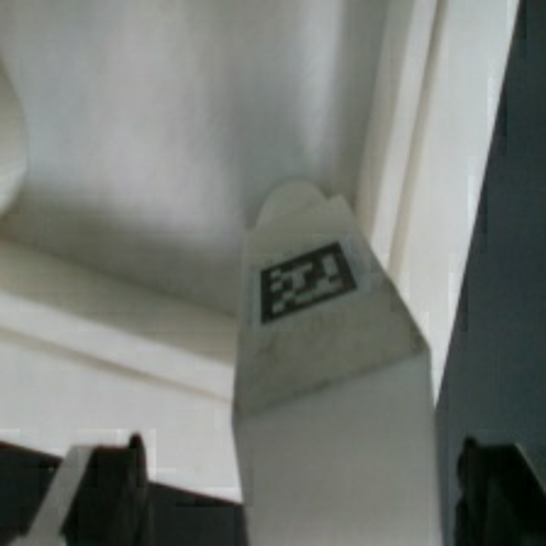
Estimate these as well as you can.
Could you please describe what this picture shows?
A close view from above shows a pale angular object bearing a printed square marker, in front of a white recessed panel with raised edges, with dark gripper fingers at the bottom corners.
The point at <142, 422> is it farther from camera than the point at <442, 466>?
no
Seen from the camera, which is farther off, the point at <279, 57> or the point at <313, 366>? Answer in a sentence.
From the camera's viewpoint, the farther of the point at <279, 57> and the point at <313, 366> is the point at <279, 57>.
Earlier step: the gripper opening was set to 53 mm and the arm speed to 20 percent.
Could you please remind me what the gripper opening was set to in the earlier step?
The gripper opening was set to 53 mm.
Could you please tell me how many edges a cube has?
A cube has twelve edges.
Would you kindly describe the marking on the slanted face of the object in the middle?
It is a square marker with a black border and a blocky black-and-white pattern inside.
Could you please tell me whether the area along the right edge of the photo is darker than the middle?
Yes, it is darker.
